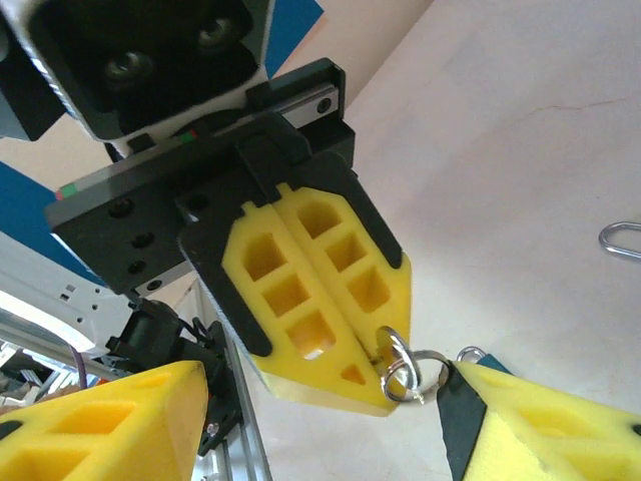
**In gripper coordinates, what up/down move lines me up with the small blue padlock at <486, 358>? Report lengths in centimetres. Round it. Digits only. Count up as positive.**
-11

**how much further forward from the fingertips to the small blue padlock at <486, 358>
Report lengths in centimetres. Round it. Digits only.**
13

